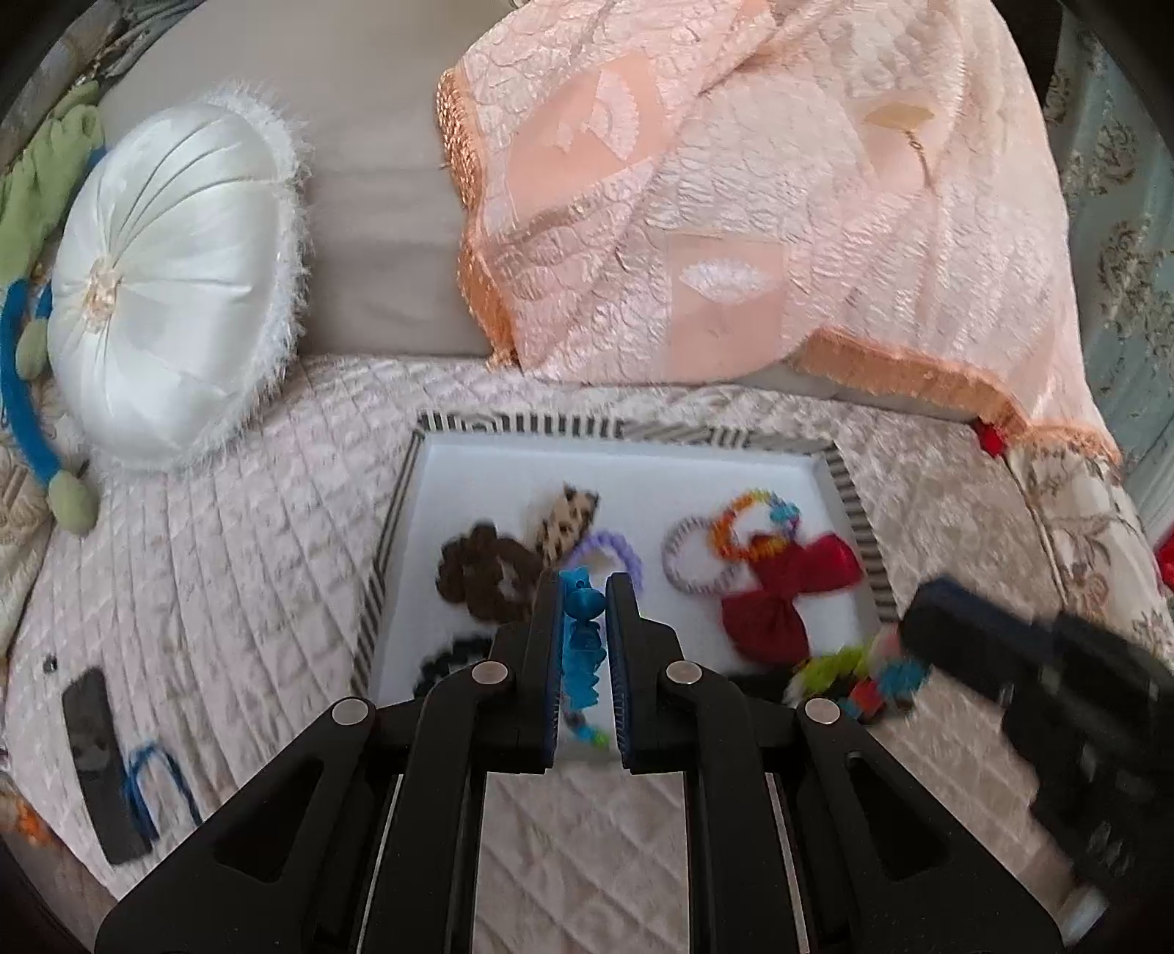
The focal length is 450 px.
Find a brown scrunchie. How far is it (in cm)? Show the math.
Pixel: (470, 574)
Opposite edges: (476, 618), (499, 536)
Span in the image = √((499 − 476)² + (618 − 536)²) = 85 px
Actual span ≈ 4.9 cm
Depth = focal length × actual span ÷ span in the image = 450 × 4.9 ÷ 85 = 25.9 cm
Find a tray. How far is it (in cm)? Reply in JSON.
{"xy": [470, 468], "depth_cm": 32.8}
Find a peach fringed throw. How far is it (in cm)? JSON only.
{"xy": [698, 190], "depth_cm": 29.9}
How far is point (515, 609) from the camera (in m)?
0.244
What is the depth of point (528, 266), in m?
0.339
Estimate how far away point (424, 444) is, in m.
0.323
